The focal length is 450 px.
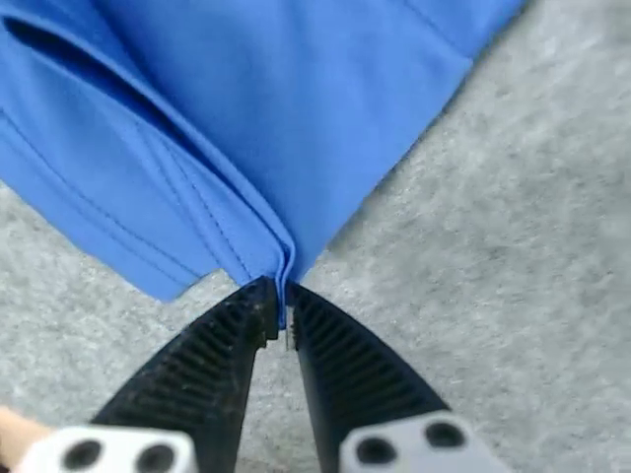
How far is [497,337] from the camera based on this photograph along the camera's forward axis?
0.17 metres

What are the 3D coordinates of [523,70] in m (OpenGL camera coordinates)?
(0.061, 0.045, -0.128)

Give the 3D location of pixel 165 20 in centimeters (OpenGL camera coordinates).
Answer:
(-3.9, 5.7, -12.1)

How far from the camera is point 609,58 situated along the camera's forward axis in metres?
0.13

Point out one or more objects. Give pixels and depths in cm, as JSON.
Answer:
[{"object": "blue shirt", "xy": [246, 118], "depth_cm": 13.1}]

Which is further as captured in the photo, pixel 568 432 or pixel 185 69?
pixel 568 432

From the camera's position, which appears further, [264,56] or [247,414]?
[247,414]

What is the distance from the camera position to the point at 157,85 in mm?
128

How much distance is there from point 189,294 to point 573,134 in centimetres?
13.3

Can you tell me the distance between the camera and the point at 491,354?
0.17 metres

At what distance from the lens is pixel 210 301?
0.16m

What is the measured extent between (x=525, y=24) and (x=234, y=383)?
0.12 m

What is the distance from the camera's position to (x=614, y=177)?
141 mm

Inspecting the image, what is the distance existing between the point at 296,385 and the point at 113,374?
70mm

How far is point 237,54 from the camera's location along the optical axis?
124 millimetres

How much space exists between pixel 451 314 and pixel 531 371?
43mm

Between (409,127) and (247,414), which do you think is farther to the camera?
(247,414)

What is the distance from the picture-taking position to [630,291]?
15.8 centimetres
